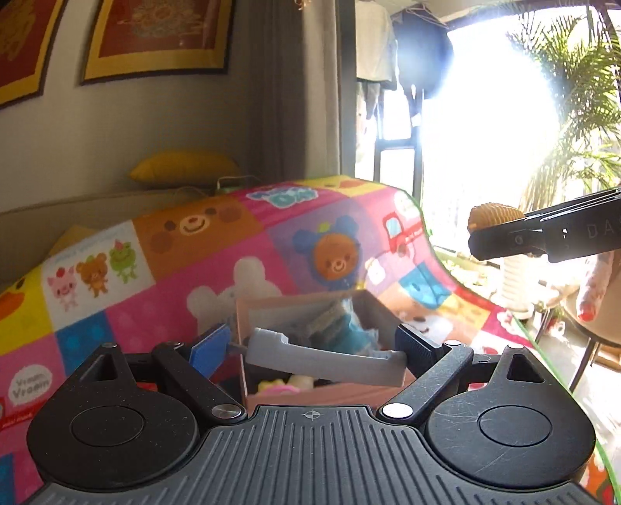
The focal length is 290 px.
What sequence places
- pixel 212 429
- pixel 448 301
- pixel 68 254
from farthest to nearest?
pixel 448 301 > pixel 68 254 > pixel 212 429

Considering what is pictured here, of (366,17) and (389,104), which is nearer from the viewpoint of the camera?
(366,17)

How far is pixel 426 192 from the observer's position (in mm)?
2588

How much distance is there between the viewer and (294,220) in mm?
493

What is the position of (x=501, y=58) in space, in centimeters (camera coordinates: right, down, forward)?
(130.4, -136.1, 131.9)

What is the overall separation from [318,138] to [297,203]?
28.3cm

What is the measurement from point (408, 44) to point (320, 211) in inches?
70.55

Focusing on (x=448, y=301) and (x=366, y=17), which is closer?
(x=448, y=301)

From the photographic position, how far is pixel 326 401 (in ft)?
0.75

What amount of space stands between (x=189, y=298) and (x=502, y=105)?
2122 mm

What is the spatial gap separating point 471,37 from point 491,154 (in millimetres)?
957

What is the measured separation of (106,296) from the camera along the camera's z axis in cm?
35.6

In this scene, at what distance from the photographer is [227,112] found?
1.12m

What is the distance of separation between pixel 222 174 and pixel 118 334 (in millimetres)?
719

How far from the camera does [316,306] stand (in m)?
0.42

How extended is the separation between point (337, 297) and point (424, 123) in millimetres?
2488

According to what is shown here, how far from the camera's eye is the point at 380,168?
3.21m

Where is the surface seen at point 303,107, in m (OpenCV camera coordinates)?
(-0.020, -0.387, 0.681)

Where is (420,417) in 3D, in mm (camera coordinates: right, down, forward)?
(27, 40, 61)

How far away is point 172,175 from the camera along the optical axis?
2.898ft

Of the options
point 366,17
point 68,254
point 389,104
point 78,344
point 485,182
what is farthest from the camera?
point 389,104

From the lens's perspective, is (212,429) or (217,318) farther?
(217,318)

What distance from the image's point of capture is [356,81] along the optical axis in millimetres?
1009
